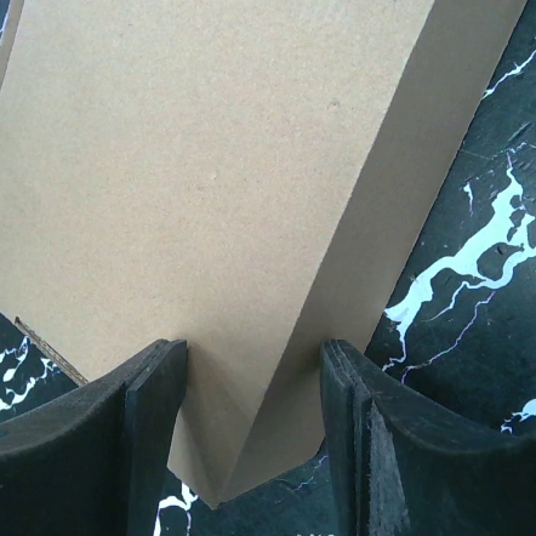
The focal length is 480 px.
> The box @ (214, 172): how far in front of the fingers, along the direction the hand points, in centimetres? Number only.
3.6
